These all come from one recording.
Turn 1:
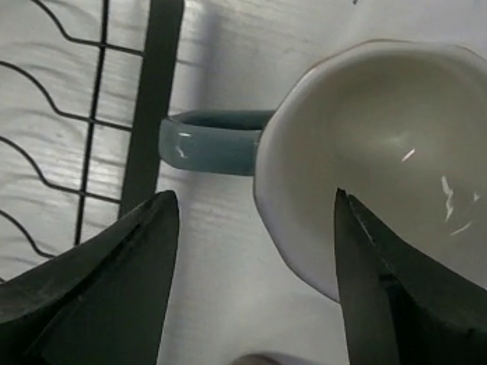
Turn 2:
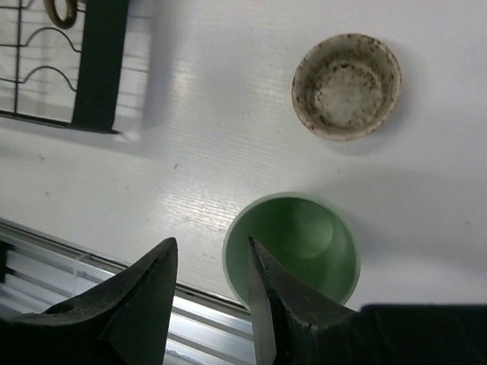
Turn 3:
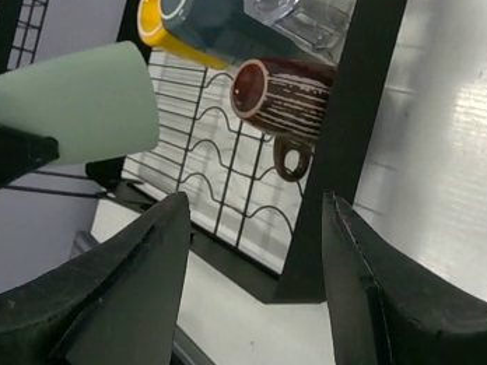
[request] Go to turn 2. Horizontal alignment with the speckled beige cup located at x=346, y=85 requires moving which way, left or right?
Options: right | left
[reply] right
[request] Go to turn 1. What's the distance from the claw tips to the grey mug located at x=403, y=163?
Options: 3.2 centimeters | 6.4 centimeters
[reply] 6.4 centimeters
